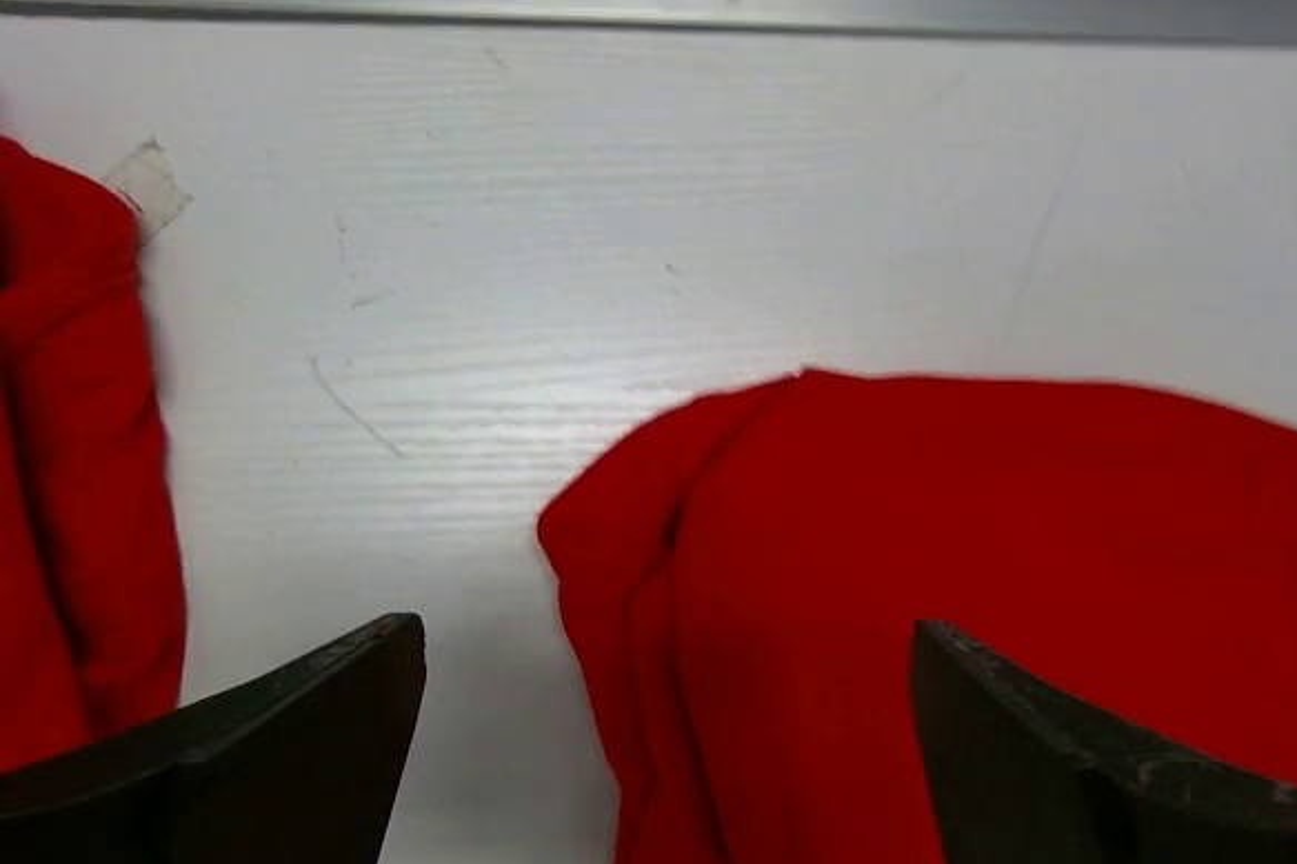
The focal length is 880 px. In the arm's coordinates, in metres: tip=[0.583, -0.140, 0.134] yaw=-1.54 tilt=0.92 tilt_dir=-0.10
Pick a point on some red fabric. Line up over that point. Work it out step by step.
Red fabric: at (1202, 565)
Going straight down, the gripper lands at: (613, 604)
Gap right in the picture ≈ 0.172 m
Gap up in the picture ≈ 0.012 m
Picture right, in the arm's axes = (cos(yaw), sin(yaw)) = (cos(-1.54), sin(-1.54)) = (0.031, -1.000)
Picture up, in the arm's axes = (-sin(yaw), cos(yaw)) = (1.000, 0.031)
Move = gap right * picture right + gap up * picture up = 0.172 * (0.031, -1.000) + 0.012 * (1.000, 0.031) = (0.017, -0.172) m
Target = tip + move = (0.583, -0.140) + (0.017, -0.172) = (0.600, -0.312) m
Length of the move = sqrt(0.017^2 + (-0.172)^2) = 0.173 m
Lined up to begin with (within 0.02 m)? 0.173 >= 0.02, so no
